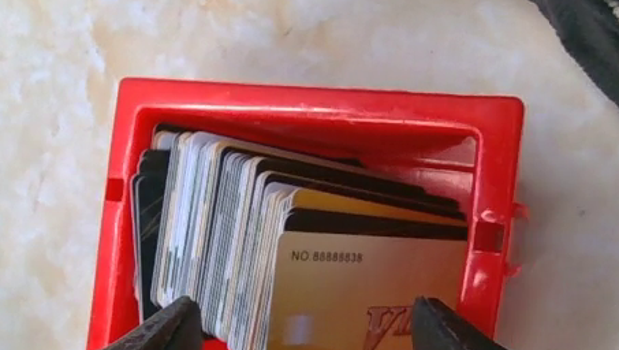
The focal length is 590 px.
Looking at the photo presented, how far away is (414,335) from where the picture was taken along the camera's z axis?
0.147m

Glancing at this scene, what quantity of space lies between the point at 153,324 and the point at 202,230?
0.056m

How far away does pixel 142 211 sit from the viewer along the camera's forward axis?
17.8 cm

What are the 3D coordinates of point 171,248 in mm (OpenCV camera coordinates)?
(-42, 22, 178)

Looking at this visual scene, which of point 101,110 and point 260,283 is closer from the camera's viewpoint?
point 260,283

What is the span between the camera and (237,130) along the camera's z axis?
7.40 inches

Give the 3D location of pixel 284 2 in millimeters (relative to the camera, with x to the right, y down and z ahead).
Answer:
(-10, -72, 257)

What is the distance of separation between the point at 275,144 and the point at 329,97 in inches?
1.55

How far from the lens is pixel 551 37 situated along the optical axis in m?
0.215

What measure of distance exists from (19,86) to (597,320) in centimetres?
28.7

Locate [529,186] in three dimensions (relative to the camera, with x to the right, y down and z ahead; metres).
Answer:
(0.079, 0.004, 0.210)

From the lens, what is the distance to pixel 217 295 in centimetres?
17.0

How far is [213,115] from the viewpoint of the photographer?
0.577 feet

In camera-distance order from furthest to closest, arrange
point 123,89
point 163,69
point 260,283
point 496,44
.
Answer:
point 163,69
point 496,44
point 123,89
point 260,283

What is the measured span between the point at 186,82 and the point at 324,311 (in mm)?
78

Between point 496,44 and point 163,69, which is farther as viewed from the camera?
point 163,69

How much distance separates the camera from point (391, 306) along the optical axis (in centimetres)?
17.9

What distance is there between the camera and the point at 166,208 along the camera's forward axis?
0.593ft

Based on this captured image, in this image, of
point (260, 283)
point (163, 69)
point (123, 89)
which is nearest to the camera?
point (260, 283)

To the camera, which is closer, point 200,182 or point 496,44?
point 200,182

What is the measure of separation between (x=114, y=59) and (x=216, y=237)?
0.493 ft

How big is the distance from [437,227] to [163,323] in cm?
10.0

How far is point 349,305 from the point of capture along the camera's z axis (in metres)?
0.171
